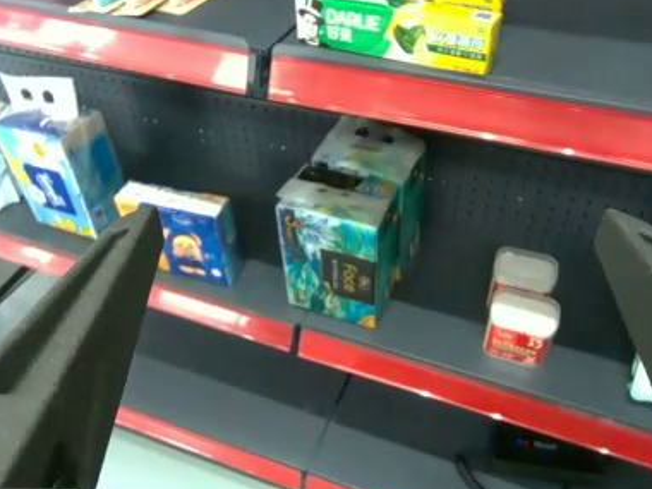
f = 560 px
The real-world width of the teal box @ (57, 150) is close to 5.9 inches.
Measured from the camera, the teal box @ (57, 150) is 30.1 inches away.
